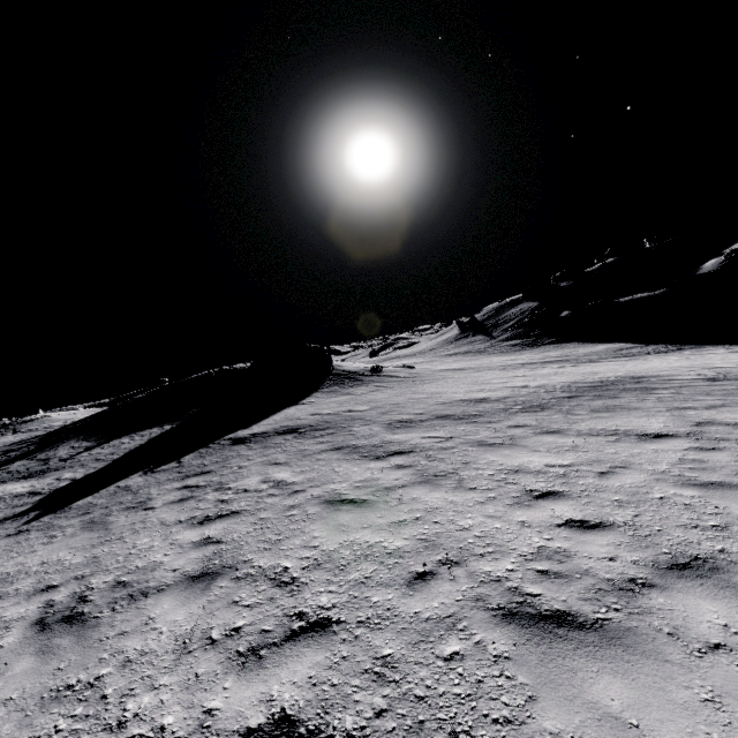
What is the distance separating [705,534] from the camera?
4332mm

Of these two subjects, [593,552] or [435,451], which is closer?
[593,552]

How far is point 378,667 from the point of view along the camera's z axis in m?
3.20

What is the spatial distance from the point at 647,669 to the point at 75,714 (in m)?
4.83

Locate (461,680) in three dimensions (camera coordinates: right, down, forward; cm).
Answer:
(74, 249, 294)

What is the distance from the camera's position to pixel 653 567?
3893 mm

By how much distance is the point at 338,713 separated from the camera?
2.86 meters

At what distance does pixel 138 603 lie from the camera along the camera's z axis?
4.84m

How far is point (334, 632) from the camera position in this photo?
3.69 m

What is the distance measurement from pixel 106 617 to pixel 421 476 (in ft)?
17.6

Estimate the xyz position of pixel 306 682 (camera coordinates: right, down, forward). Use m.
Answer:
(-0.54, 2.70, 3.18)

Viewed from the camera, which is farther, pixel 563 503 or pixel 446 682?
pixel 563 503

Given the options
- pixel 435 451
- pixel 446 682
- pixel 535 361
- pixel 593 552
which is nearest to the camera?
pixel 446 682

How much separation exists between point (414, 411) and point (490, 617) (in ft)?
37.3

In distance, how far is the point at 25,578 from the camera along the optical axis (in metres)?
6.21

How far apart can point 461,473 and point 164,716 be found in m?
5.68

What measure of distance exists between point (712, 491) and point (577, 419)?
207 inches

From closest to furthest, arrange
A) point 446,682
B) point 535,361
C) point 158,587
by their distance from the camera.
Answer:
point 446,682
point 158,587
point 535,361

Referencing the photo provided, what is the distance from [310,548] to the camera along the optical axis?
5.41m

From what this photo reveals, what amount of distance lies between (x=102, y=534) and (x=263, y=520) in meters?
3.68

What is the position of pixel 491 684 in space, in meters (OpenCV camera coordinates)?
(0.96, 2.45, 2.87)

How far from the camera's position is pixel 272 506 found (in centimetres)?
725

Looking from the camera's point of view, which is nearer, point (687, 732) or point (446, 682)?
point (687, 732)
